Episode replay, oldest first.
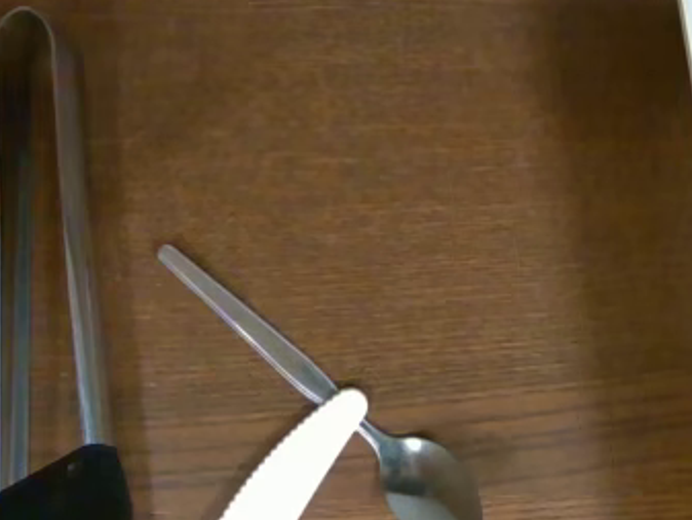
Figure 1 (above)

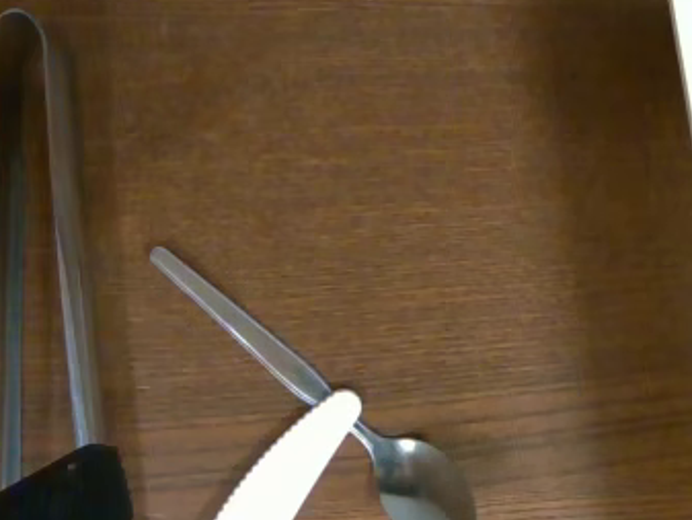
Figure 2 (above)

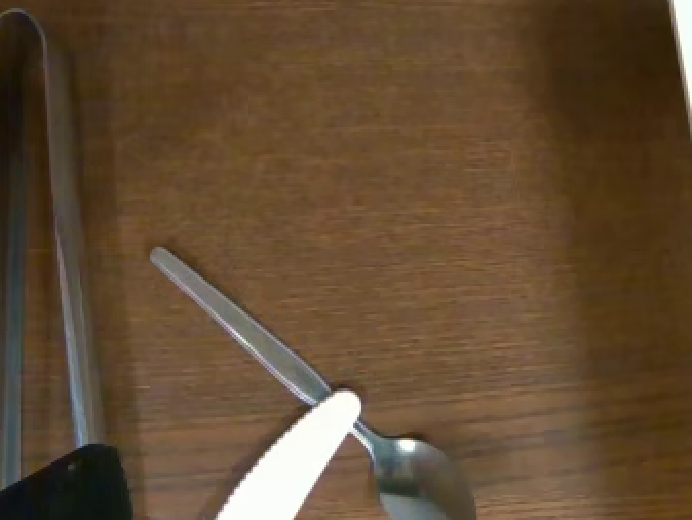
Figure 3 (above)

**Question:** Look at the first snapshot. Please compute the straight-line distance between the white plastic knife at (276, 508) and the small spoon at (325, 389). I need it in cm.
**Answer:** 4.1 centimeters

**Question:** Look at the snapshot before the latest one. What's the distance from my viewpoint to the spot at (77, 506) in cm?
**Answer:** 9.1 centimeters

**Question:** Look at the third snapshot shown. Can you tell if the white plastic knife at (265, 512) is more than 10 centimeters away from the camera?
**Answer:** Yes

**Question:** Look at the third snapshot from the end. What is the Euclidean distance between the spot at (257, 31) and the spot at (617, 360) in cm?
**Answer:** 17.1 centimeters

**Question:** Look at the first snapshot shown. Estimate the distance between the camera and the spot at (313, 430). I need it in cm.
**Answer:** 22.7 centimeters

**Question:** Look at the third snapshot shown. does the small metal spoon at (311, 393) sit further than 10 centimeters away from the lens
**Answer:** Yes

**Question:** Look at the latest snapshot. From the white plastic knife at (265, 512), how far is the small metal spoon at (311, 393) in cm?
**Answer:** 4.1 centimeters

